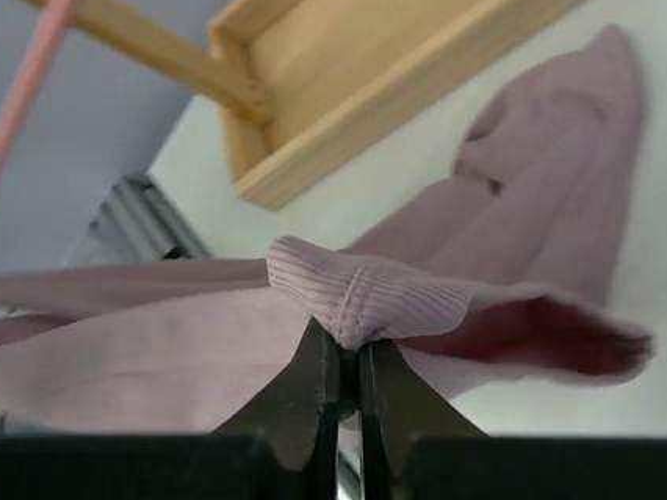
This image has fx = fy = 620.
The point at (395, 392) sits 9.2 cm from the camera.
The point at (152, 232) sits 75.3 cm from the camera.
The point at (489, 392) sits 43.6 cm from the camera.
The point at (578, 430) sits 39.2 cm from the camera.
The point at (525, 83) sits 46.6 cm from the camera.
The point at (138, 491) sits 3.2 cm from the camera.
